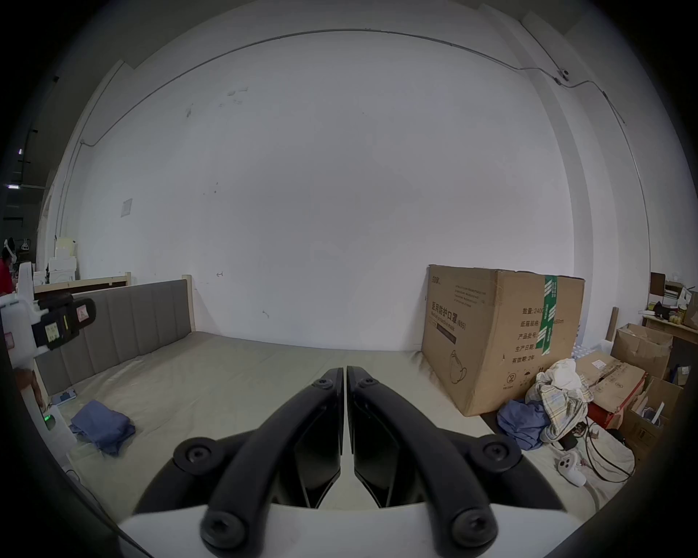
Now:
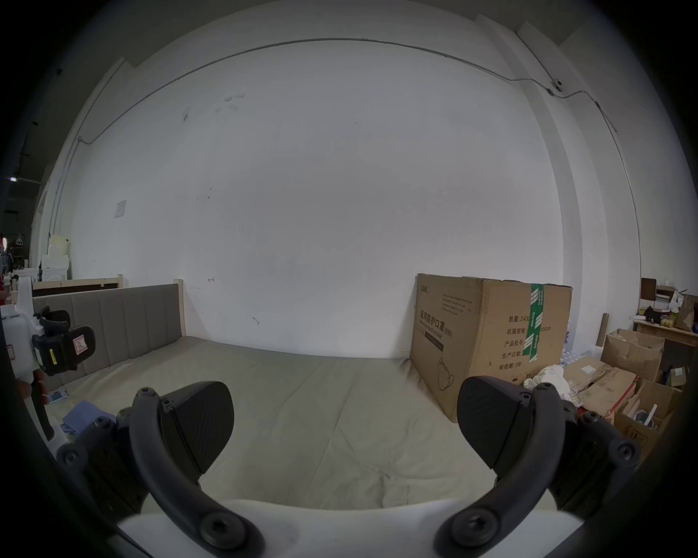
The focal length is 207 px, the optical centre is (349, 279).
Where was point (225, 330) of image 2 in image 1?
[235, 324]
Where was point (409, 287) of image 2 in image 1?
[420, 278]
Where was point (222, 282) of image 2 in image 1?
[231, 276]
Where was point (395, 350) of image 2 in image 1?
[407, 343]
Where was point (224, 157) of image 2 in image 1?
[229, 151]
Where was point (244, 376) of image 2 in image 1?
[255, 370]
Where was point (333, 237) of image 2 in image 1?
[342, 229]
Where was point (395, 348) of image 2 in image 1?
[407, 341]
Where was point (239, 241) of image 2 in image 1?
[247, 235]
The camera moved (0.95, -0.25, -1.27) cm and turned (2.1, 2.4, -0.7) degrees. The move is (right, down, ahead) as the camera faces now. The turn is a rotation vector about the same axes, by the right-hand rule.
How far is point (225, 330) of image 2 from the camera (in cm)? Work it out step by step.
Match in image 1: (235, 324)
Lens distortion: too large to triangulate
Depth by eye ≈ 114.1 cm
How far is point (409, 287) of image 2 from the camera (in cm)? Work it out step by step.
Match in image 1: (420, 278)
Lens distortion: small
Without the rotation = (420, 278) rotated by (-2.1, -2.4, 0.7) degrees = (410, 286)
Shift in x = 410 - 409 = 1 px, too small to triangulate
Depth by eye ≈ 114.1 cm
